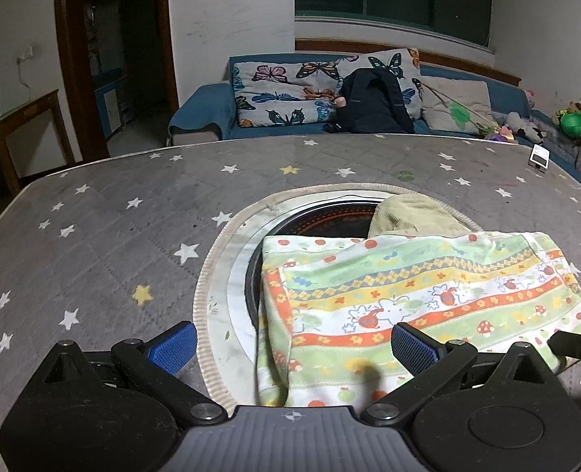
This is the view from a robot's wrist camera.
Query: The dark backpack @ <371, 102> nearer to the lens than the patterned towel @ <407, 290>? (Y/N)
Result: N
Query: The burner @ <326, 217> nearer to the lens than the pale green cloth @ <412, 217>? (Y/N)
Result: N
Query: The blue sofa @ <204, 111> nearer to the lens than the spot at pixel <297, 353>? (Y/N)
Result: N
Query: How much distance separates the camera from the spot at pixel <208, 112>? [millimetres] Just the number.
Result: 1164
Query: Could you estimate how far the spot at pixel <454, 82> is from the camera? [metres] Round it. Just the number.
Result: 1.59
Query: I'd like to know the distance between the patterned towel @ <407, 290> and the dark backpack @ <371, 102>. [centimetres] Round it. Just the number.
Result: 137
